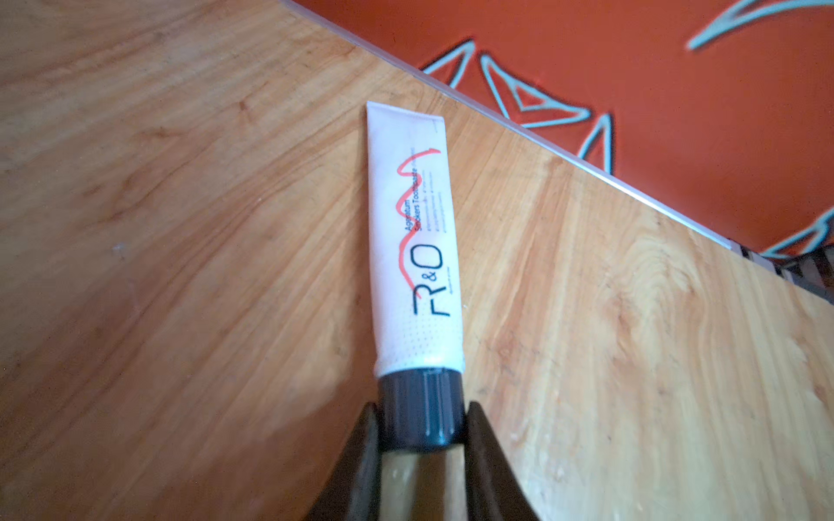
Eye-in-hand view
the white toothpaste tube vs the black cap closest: the black cap
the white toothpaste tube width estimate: 3 cm
